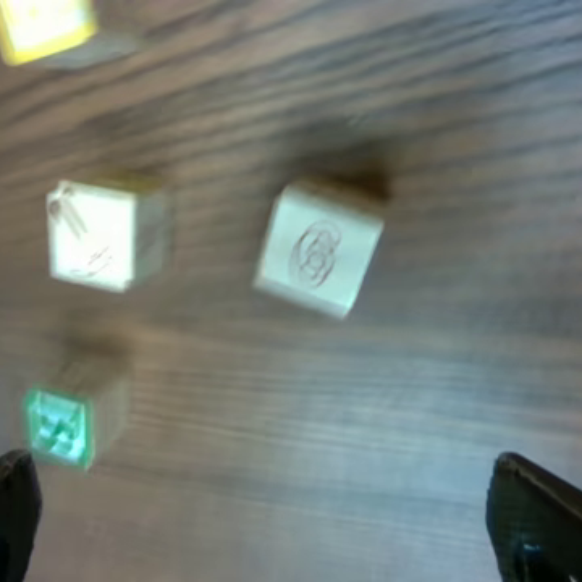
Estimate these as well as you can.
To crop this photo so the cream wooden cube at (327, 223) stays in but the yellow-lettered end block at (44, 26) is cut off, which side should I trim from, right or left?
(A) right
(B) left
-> (B)
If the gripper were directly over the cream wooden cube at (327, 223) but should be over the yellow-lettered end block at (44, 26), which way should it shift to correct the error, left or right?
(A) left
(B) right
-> (A)
